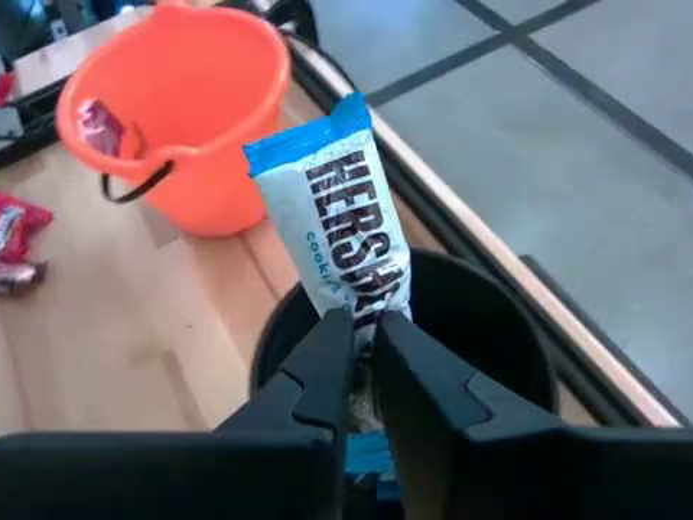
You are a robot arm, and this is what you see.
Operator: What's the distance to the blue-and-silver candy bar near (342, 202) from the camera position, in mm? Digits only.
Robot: 99
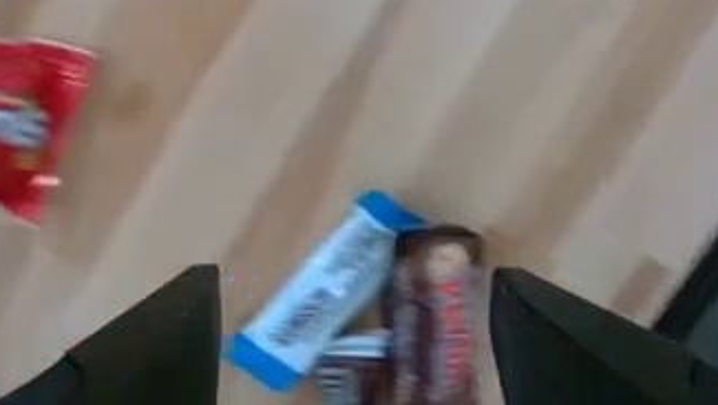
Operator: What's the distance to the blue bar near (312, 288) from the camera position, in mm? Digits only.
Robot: 294
